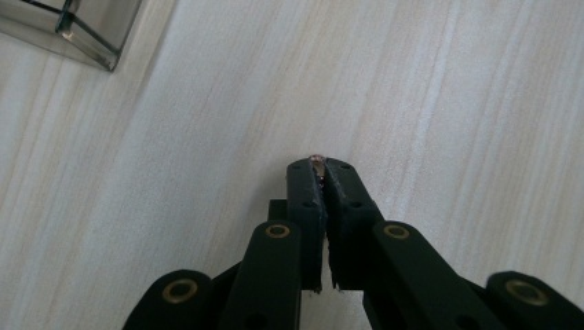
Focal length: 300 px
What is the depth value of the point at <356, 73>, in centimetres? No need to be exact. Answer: 12 centimetres
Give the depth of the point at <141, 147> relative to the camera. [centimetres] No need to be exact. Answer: 11 centimetres
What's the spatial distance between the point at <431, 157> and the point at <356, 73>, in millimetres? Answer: 44 millimetres
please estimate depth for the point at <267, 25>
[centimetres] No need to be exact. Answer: 12 centimetres
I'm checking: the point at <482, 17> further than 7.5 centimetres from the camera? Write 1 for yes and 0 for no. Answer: 1
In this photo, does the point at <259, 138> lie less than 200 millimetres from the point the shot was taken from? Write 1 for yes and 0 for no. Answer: 1
